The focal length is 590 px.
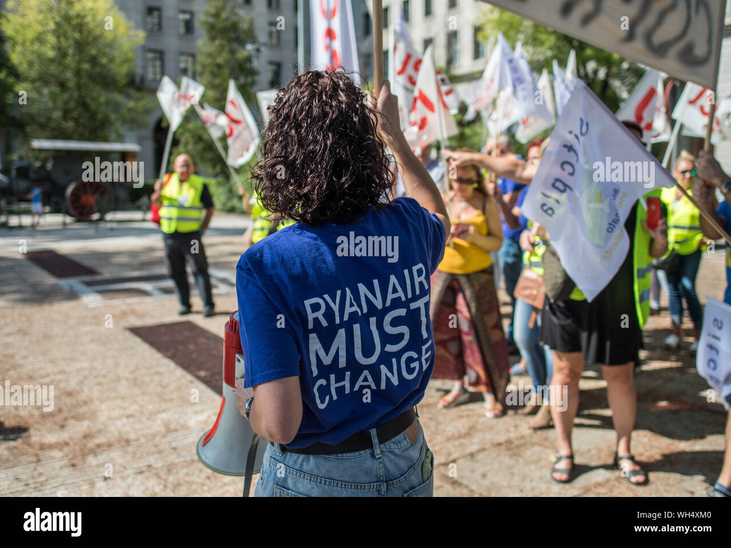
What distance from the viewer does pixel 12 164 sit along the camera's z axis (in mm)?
24660

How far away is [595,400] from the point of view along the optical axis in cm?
469

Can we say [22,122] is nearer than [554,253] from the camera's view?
No

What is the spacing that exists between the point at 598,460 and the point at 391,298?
9.23ft

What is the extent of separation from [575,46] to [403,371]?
2236cm

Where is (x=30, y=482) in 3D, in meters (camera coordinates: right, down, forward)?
(-1.88, 1.17, 3.30)

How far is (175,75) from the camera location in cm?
4311

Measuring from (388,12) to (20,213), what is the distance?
3185 centimetres

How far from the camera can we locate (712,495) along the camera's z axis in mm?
3025

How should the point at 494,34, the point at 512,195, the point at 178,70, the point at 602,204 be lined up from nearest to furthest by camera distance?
the point at 602,204
the point at 512,195
the point at 494,34
the point at 178,70

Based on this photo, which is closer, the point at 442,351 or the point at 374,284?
the point at 374,284

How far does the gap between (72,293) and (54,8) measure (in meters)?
25.9

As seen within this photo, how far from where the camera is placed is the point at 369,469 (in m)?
1.51

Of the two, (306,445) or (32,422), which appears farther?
(32,422)

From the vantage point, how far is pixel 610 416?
4341mm

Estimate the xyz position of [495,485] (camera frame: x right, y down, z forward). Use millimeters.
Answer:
(743, 1206, 3347)

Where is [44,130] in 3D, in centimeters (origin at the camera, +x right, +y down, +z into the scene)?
(-1563, -696, 2863)

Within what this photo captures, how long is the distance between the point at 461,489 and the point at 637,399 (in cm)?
218

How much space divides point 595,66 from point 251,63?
56.7 feet

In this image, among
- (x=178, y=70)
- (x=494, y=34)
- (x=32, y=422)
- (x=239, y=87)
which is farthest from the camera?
(x=178, y=70)

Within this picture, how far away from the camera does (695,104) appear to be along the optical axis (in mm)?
6757

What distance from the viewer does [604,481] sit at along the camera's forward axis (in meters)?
3.39

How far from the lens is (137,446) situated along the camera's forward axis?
383 cm
